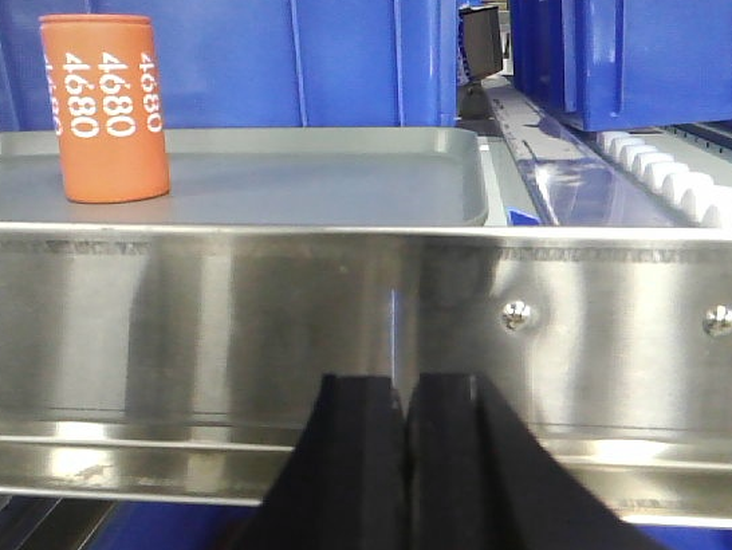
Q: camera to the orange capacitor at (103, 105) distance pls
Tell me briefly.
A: I'd estimate 28.8 cm.
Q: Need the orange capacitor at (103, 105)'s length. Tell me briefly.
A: It's about 8.2 cm long.
